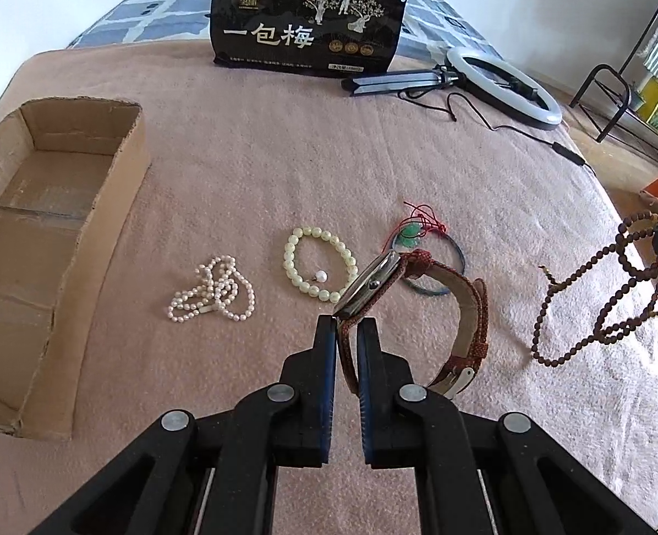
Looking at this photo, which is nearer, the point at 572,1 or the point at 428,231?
the point at 428,231

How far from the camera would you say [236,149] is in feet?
0.987

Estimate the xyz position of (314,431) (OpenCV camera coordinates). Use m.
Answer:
(-0.004, 0.037, 0.069)

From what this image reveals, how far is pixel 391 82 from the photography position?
15.27 inches

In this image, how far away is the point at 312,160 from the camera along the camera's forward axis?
1.018 ft

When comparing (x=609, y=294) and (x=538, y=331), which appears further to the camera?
(x=609, y=294)

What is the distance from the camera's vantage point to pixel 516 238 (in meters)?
0.312

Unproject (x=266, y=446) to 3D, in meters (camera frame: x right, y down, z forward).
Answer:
(-0.013, 0.036, 0.061)

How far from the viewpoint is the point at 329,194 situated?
0.292 m

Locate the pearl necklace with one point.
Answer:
(214, 290)

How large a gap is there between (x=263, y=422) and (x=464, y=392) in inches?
7.92

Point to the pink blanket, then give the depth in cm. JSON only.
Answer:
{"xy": [288, 180], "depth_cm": 29.3}

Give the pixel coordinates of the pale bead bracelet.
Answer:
(321, 262)

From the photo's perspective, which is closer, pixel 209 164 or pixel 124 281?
pixel 124 281

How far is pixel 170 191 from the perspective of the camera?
0.263 meters

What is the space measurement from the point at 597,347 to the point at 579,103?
2.077 meters

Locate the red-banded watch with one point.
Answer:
[398, 279]

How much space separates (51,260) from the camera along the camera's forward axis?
0.663 feet

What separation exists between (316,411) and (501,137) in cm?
47.1

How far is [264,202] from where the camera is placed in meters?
0.276

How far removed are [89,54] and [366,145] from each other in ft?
1.476
